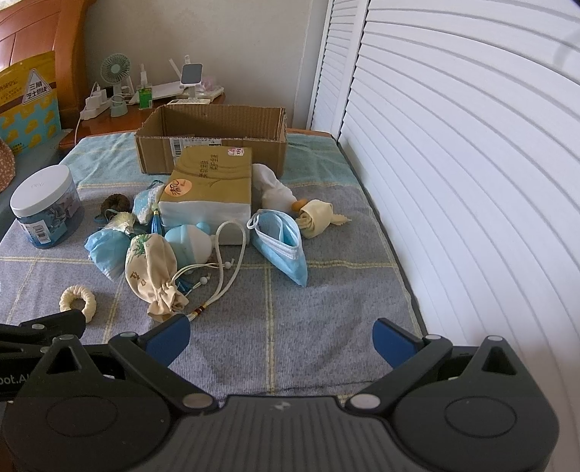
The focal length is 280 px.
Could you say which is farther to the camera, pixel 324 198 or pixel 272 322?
pixel 324 198

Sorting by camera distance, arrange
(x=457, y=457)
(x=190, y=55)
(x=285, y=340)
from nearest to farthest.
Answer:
(x=457, y=457), (x=285, y=340), (x=190, y=55)

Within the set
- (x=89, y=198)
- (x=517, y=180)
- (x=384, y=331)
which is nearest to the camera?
(x=384, y=331)

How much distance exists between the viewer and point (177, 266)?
0.781 ft

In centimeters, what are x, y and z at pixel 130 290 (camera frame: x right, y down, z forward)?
(-16.1, 5.3, 25.1)

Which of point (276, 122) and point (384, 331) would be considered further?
point (276, 122)

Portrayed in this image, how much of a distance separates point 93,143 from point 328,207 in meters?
0.509

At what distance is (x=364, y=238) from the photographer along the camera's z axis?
0.344 m

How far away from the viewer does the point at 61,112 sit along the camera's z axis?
26.71 inches

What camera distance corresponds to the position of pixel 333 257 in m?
0.314

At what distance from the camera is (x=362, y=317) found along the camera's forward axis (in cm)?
26.2

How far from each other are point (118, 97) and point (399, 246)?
904mm

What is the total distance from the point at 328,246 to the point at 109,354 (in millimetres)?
274

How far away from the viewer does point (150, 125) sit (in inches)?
15.73

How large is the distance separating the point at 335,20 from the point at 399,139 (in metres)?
0.665

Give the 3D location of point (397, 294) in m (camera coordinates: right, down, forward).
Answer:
(0.117, 0.062, 0.287)

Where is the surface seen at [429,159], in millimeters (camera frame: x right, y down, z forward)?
(154, -87, 280)

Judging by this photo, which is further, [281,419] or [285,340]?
[285,340]

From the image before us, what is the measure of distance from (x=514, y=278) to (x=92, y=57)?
1316mm

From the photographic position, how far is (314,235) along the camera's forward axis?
0.319 meters

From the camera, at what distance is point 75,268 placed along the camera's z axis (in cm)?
25.7

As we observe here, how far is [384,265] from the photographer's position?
1.044ft

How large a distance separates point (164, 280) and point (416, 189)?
0.932 feet
